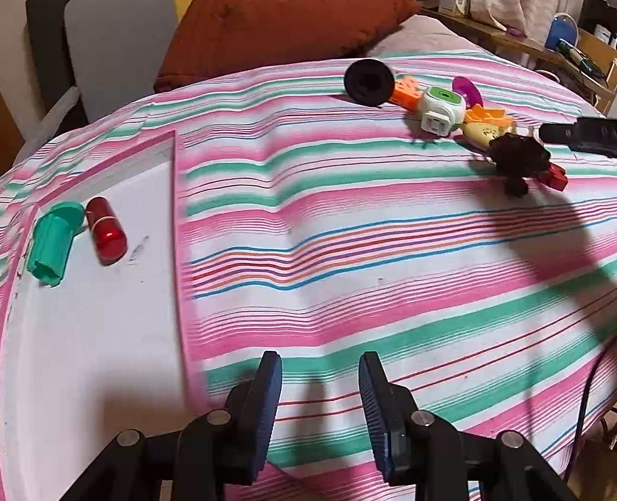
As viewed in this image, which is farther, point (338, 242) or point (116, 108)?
point (116, 108)

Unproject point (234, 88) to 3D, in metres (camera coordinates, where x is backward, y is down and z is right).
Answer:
(-0.378, -0.229, -0.105)

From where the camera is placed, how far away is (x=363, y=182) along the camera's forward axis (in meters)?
0.234

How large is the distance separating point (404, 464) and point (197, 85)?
48.1 cm

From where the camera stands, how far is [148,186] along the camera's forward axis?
0.817 feet

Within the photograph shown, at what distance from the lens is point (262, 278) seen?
0.185 metres

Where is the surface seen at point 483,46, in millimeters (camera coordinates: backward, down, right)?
(-763, -739, 598)

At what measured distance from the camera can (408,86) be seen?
327mm

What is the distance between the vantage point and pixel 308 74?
1.266 ft

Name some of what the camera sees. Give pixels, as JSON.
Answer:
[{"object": "thin black cable", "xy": [586, 392]}]

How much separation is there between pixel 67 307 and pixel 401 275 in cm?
24.6

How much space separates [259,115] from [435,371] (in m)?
0.304

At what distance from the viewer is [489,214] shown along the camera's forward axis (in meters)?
0.214

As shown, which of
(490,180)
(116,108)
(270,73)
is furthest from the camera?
(116,108)

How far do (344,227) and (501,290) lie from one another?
0.114 metres

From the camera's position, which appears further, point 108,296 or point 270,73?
point 270,73

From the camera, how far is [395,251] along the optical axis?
0.626 ft

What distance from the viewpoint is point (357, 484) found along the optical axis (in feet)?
0.366
